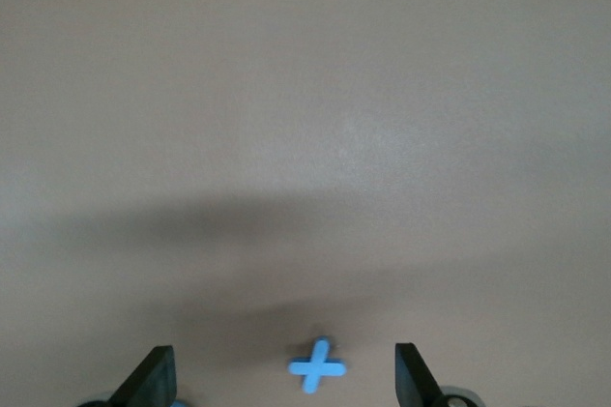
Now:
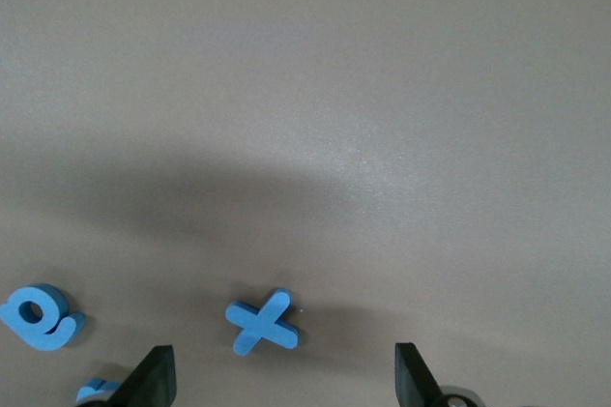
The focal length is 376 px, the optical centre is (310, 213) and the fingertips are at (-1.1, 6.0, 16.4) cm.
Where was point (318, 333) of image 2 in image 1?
[356, 356]
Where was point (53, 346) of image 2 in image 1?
out of view
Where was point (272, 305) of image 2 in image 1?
[317, 350]
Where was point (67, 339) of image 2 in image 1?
out of view
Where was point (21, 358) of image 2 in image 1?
out of view
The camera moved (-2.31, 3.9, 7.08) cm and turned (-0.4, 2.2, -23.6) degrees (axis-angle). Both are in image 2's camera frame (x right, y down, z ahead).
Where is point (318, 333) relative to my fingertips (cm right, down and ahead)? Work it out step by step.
In image 1: (356, 356)
Lens distortion: small
With the camera's turn undone = (356, 356) rotated by (0.4, -2.2, 23.6) degrees = (281, 356)
Parallax in x = 281 - 318 = -37 px
Pixels from centre = 281 - 310 = -29 px
Depth = (focal length * move right - pixels from centre * move ahead) / parallax = (376 * (-2.31) - (-29) * 7.08) / (-37) = (-868.56 - (-205.32)) / (-37) = -663.24 / (-37) = 17.9 cm
Right of the camera = (x - centre x) * depth / focal length = (318 - 310) * 17.9 / 376 = 0.4 cm
Down from the camera = (y - centre y) * depth / focal length = (333 - 213) * 17.9 / 376 = 5.7 cm
Offset = (right, down, depth) - fingertips = (0.4, 5.7, 17.9) - (-1.1, 6.0, 16.4) = (1.5, -0.3, 1.5) cm
If I closed now, would that point be between the fingertips? no
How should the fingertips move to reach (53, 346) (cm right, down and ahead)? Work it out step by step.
In image 1: out of view, so can't triangulate
Estimated depth ≈ 17.3 cm
Right of the camera ≈ -12.0 cm
Down from the camera ≈ 6.2 cm
Offset = (right, down, depth) - fingertips = (-12.0, 6.2, 17.3) - (-1.1, 6.0, 16.4) = (-10.9, 0.2, 0.9) cm
If I closed now, would that point be between the fingertips? no
